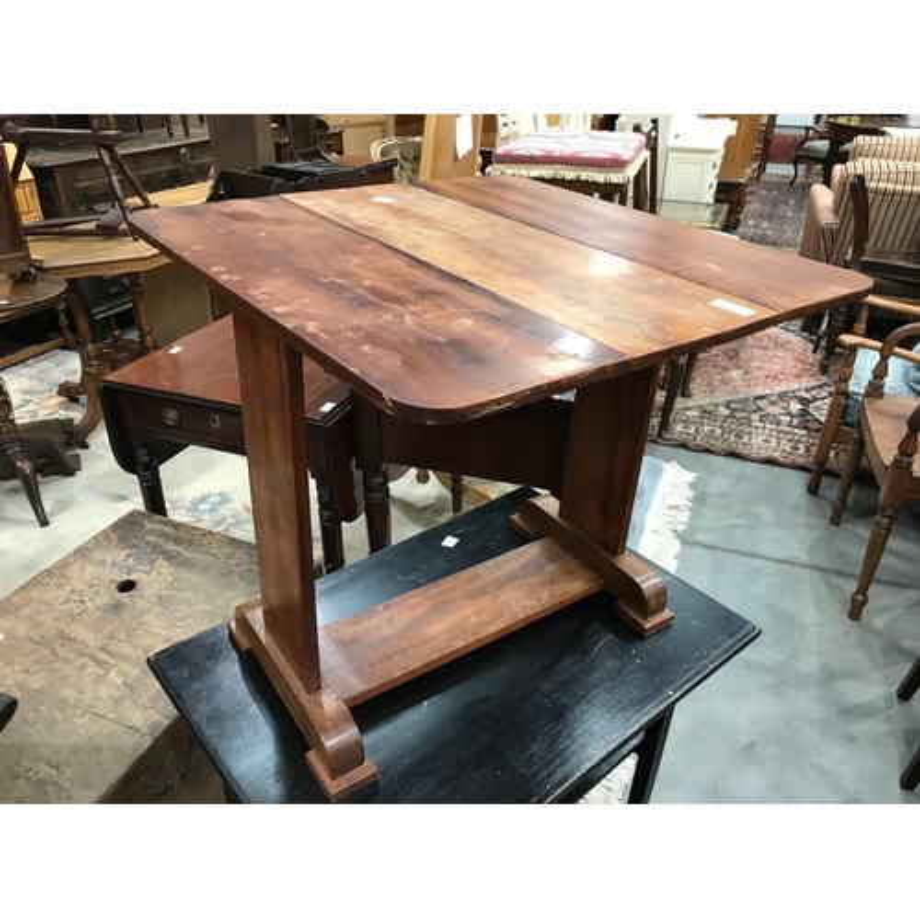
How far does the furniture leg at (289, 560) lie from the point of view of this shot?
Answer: The depth is 4.6 ft.
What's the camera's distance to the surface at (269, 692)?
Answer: Estimated at 5.1 ft.
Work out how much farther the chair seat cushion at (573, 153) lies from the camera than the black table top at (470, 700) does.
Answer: It's 6.3 ft deeper.
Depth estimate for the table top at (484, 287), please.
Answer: I'd estimate 4.2 ft.
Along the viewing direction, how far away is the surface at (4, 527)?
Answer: It's 9.9 ft away.
